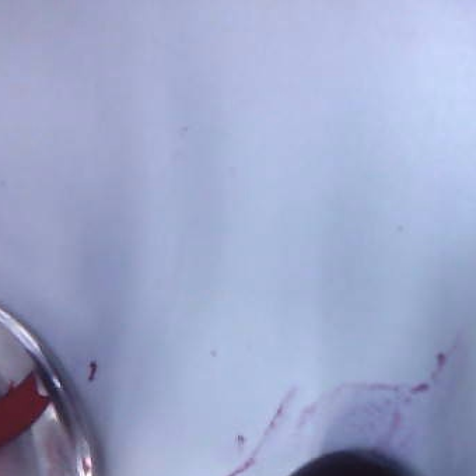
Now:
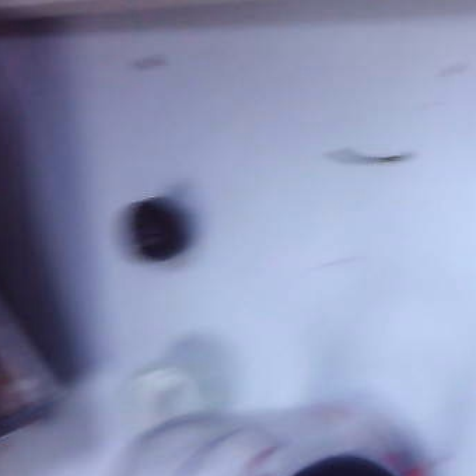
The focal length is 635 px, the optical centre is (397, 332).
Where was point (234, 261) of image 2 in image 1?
out of view
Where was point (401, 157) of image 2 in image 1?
out of view
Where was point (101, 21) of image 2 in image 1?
out of view
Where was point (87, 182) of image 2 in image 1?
out of view
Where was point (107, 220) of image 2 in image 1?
out of view
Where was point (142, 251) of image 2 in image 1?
out of view
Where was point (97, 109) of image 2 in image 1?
out of view
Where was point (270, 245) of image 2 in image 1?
out of view
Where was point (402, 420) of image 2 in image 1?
[23, 306]
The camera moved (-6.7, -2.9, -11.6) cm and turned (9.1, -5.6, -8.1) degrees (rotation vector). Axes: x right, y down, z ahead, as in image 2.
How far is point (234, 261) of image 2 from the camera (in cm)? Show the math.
Same point in image 1: out of view, so can't triangulate
Depth ≈ 29.5 cm
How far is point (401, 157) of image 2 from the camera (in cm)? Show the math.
Same point in image 1: out of view, so can't triangulate
Depth ≈ 26.1 cm
